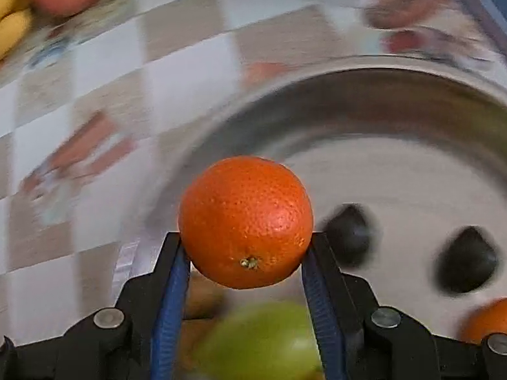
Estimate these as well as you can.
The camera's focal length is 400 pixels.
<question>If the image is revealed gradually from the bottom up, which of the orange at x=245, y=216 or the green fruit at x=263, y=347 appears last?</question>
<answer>the orange</answer>
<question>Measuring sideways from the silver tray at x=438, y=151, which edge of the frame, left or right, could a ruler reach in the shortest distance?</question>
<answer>right</answer>
